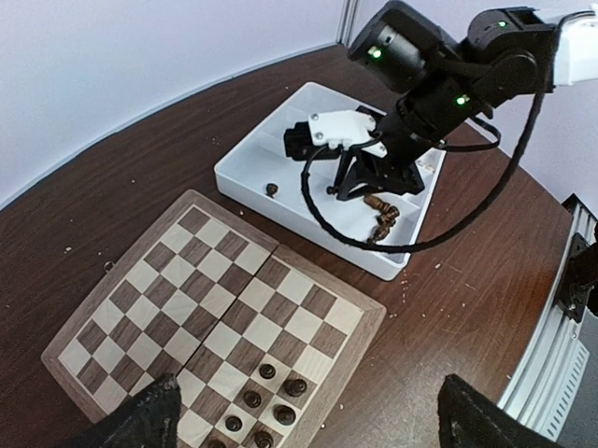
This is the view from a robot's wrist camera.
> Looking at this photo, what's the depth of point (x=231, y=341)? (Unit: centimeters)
29.7 centimeters
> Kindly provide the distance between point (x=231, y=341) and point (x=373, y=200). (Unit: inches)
10.2 inches
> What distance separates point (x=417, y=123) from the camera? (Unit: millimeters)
268 millimeters
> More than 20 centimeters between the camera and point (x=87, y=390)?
yes
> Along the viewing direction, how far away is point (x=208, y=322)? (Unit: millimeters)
304 millimeters
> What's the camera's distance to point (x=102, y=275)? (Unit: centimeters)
33.5 centimeters
